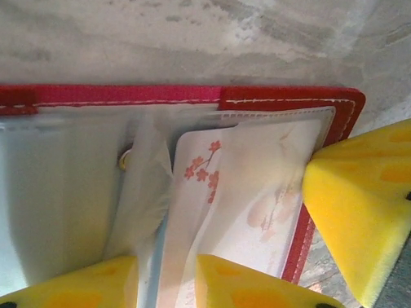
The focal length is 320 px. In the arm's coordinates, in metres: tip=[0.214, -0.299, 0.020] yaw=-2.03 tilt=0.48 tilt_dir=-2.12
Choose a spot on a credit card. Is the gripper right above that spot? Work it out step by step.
Credit card: pixel (246, 193)
Spot straight below the gripper: (159, 263)
Gap right in the image ≈ 0.031 m
Gap up in the image ≈ 0.016 m
Image right, in the arm's axes = (cos(yaw), sin(yaw)) = (cos(-2.03), sin(-2.03)) = (-0.443, -0.896)
Image up, in the arm's axes = (-sin(yaw), cos(yaw)) = (0.896, -0.443)
Move = gap right · image right + gap up · image up = 0.031 · (-0.443, -0.896) + 0.016 · (0.896, -0.443) = (0.001, -0.035) m
New position = tip + move = (0.214, -0.299) + (0.001, -0.035) = (0.215, -0.334) m
Length of the move = √(0.001² + (-0.035)²) = 0.035 m
Lined up (within 0.02 m)? 0.035 ≥ 0.02, so no
